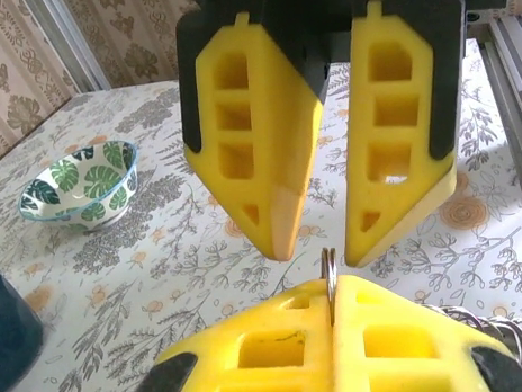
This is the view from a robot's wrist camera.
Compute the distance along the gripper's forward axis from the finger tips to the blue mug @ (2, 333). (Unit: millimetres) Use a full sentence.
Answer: For the fingertips to be even with the blue mug @ (2, 333), the arm must advance 153 mm.
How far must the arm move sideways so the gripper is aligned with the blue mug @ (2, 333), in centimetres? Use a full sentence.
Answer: The side offset from the fingertips to the blue mug @ (2, 333) works out to 23.8 cm to the left.
